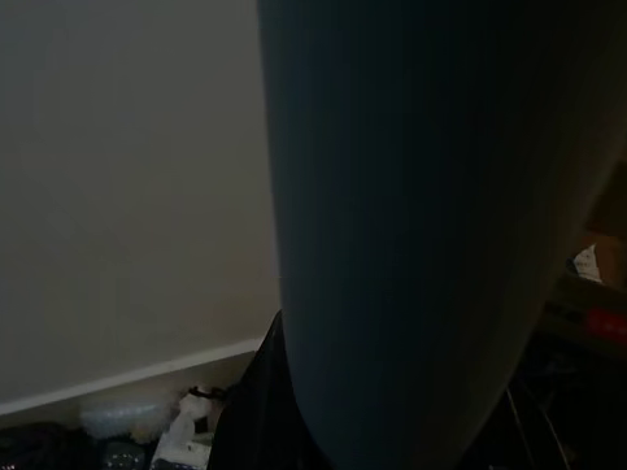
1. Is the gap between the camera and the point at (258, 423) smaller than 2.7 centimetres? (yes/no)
No
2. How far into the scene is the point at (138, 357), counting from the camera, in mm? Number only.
786
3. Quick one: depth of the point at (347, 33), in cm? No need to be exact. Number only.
4
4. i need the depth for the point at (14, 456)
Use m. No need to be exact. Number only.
0.78
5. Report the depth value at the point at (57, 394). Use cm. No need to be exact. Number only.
80
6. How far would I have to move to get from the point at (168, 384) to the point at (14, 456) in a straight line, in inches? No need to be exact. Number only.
9
